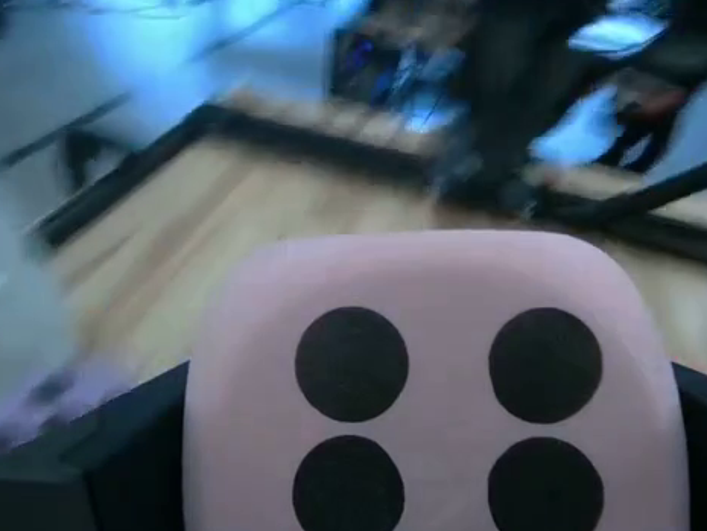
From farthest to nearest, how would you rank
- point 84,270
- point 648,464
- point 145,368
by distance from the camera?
1. point 84,270
2. point 145,368
3. point 648,464

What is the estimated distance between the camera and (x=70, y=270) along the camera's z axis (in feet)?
1.44

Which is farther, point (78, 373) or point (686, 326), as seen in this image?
point (686, 326)

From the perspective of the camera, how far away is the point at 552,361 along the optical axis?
0.236 feet

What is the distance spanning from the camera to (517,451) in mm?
71

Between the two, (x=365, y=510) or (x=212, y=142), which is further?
(x=212, y=142)

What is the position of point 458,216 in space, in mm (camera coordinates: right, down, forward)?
(122, -56, 568)

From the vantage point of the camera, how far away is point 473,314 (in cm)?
7.3

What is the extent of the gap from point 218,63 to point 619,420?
330.9 cm

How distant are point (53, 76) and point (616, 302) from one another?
125.37 inches

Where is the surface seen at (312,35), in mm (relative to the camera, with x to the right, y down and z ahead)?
(-285, -1608, 3470)

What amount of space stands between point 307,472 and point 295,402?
10mm

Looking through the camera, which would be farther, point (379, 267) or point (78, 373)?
point (78, 373)

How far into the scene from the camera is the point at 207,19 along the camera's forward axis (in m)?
3.50

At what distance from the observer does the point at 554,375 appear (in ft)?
0.23

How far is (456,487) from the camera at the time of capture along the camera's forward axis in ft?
0.23

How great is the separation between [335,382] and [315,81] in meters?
3.09

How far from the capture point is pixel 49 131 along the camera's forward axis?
221.1 cm

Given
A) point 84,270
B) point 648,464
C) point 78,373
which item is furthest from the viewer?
point 84,270

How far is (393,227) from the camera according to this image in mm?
538

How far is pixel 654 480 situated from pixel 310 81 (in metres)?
3.10

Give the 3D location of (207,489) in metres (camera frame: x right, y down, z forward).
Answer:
(-0.022, 0.033, 0.074)

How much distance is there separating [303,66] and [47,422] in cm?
317.7
